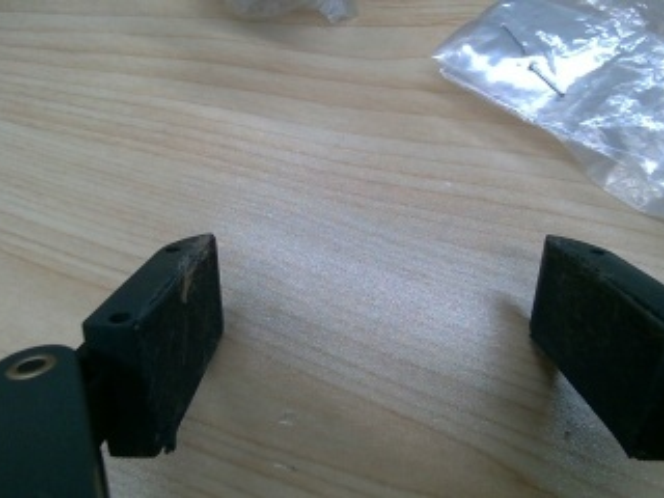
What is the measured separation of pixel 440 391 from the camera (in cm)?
9.7

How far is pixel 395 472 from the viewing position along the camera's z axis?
0.09m

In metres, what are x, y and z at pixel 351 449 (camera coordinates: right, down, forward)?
(0.004, 0.041, 0.091)

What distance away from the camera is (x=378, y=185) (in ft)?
0.40

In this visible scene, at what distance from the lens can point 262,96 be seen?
0.454 ft

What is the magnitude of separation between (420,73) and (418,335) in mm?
86

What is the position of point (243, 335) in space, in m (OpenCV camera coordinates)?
(-0.020, 0.020, 0.103)

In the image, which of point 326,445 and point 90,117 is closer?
point 326,445

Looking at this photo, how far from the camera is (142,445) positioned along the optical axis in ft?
0.22

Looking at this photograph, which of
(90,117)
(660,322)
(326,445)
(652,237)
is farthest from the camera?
(90,117)

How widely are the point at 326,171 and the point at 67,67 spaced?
94 millimetres

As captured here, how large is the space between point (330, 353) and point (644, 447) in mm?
59

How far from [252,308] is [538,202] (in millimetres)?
79

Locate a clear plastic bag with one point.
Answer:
(648, 102)

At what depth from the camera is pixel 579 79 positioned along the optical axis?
127 mm

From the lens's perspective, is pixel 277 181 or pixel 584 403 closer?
pixel 584 403

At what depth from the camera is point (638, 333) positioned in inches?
2.53

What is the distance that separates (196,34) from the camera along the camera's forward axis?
0.501 ft
